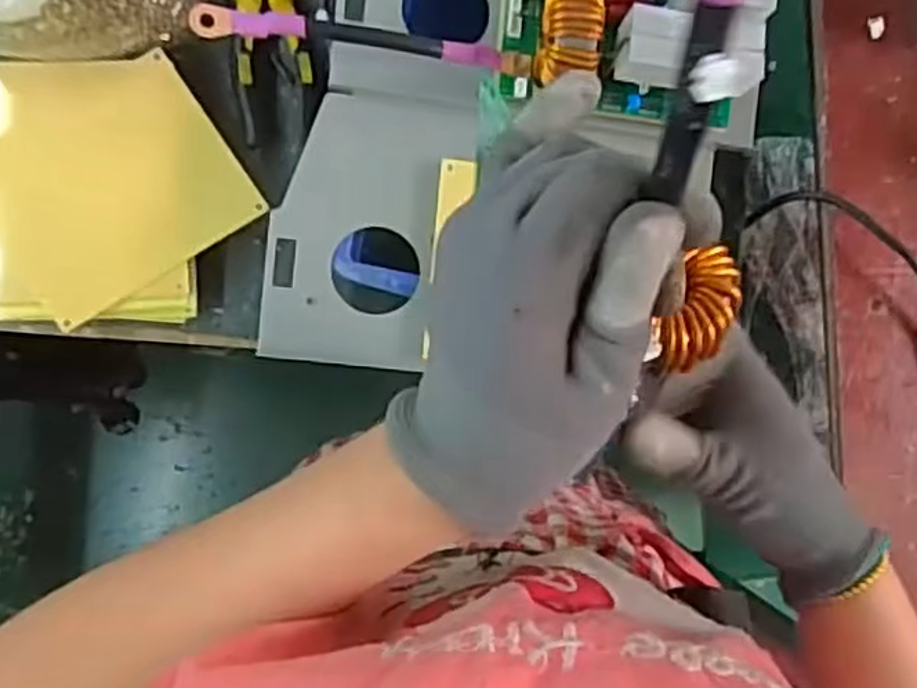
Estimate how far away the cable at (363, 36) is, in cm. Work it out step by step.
Edge pixels: (187, 18), (527, 57)
Physical span ≈ 19.9 cm
Span in the image = √((527 - 187)² + (57 - 18)²) = 342 px
Focal length ≈ 880 px
Distance = focal length × physical span / span in the image = 880 × 19.9 / 342 = 51.2 cm
